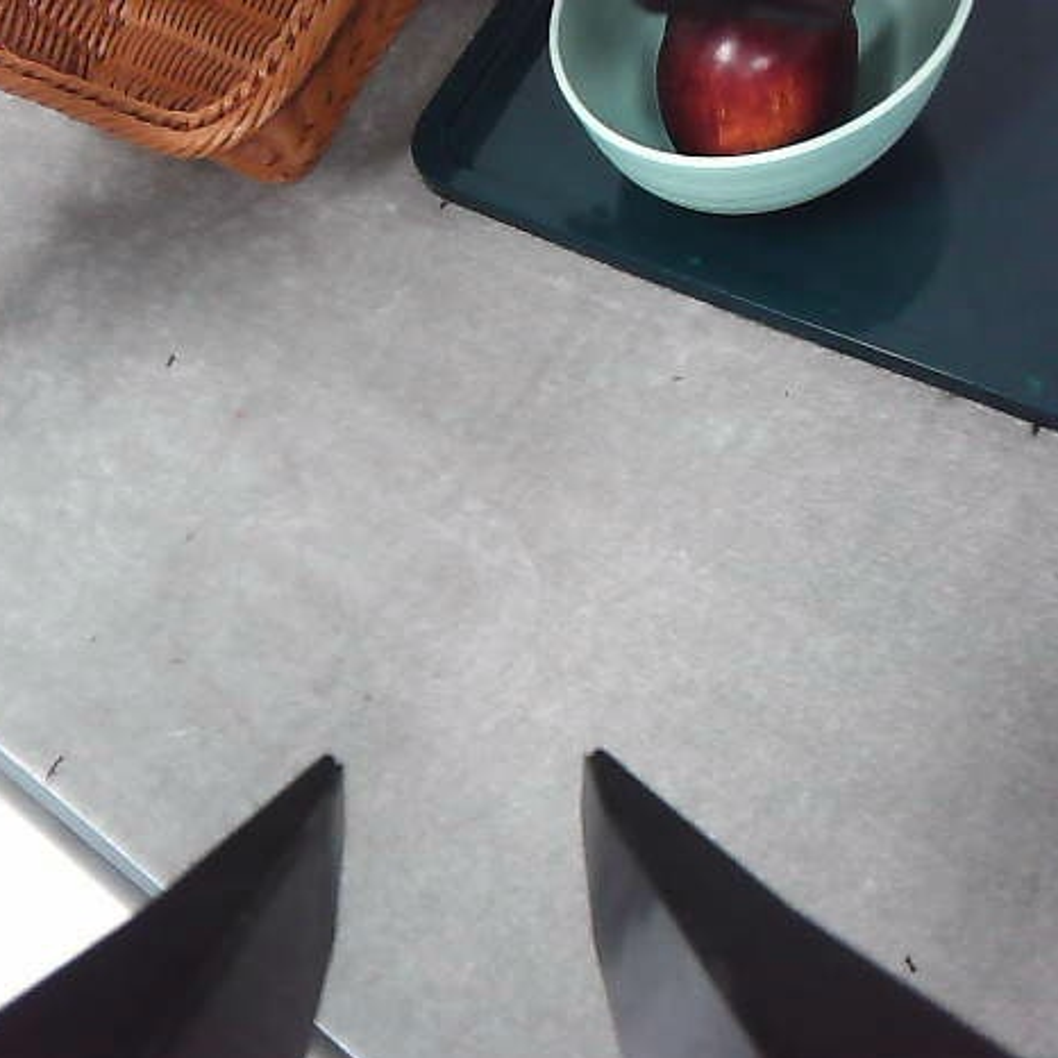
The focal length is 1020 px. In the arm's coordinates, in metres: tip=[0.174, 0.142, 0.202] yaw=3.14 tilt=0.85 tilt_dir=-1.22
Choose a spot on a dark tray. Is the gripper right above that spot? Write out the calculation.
Dark tray: pixel (988, 266)
Going straight down, the gripper lands at: (696, 906)
Gap right in the image ≈ 0.103 m
Gap up in the image ≈ 0.179 m
Image right, in the arm's axes = (cos(yaw), sin(yaw)) = (cos(3.14), sin(3.14)) = (-1.000, 0.002)
Image up, in the arm's axes = (-sin(yaw), cos(yaw)) = (-0.002, -1.000)
Move = gap right × image right + gap up × image up = 0.103 × (-1.000, 0.002) + 0.179 × (-0.002, -1.000) = (-0.103, -0.179) m
Target = tip + move = (0.174, 0.142) + (-0.103, -0.179) = (0.071, -0.037) m
Distance to move = √((-0.103)² + (-0.179)²) = 0.207 m
Lined up (within 0.02 m)? 0.207 ≥ 0.02, so no
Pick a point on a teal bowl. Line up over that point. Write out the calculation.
Teal bowl: pixel (605, 39)
Going straight down, the gripper lands at: (696, 906)
Gap right in the image ≈ 0.000 m
Gap up in the image ≈ 0.265 m
Image right, in the arm's axes = (cos(yaw), sin(yaw)) = (cos(3.14), sin(3.14)) = (-1.000, 0.002)
Image up, in the arm's axes = (-sin(yaw), cos(yaw)) = (-0.002, -1.000)
Move = gap right × image right + gap up × image up = 0.000 × (-1.000, 0.002) + 0.265 × (-0.002, -1.000) = (-0.001, -0.265) m
Target = tip + move = (0.174, 0.142) + (-0.001, -0.265) = (0.173, -0.123) m
Distance to move = √((-0.001)² + (-0.265)²) = 0.265 m
Lined up before the move (within 0.02 m)? 0.265 ≥ 0.02, so no
